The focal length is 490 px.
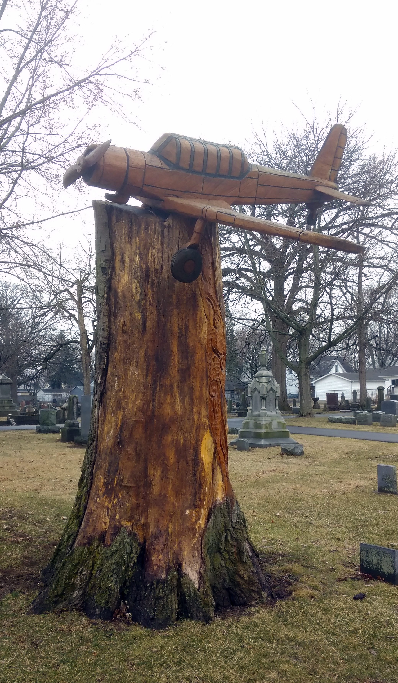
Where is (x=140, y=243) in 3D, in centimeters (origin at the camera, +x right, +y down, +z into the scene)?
(-46, -77, 389)

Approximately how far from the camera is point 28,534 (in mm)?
5684

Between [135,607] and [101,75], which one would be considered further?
[101,75]

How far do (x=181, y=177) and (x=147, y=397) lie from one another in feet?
5.71

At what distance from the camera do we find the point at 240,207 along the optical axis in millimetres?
20547

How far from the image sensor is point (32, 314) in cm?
3183

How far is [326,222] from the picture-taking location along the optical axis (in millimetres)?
22625

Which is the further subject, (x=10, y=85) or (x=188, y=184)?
(x=10, y=85)

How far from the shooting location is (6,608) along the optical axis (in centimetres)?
357

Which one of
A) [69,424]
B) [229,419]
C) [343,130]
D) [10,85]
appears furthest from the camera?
[229,419]

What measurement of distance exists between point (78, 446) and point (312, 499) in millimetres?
9110

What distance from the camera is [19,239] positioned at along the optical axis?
9.42m

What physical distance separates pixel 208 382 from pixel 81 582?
1.71m

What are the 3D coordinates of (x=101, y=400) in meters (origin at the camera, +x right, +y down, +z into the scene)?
(-0.75, 0.45, 3.80)

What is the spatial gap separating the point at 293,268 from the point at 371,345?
7.74 m

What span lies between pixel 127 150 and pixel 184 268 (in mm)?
1057

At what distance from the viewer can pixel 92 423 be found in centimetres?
391

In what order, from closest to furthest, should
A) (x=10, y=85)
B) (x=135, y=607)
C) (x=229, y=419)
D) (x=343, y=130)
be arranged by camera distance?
(x=135, y=607)
(x=343, y=130)
(x=10, y=85)
(x=229, y=419)

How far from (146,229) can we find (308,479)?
23.0 ft

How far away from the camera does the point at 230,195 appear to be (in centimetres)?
416

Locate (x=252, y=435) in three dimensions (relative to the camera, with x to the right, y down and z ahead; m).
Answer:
(1.67, 2.95, 15.48)

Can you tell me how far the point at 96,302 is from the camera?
399 centimetres

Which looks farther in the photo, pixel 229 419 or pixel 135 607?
pixel 229 419
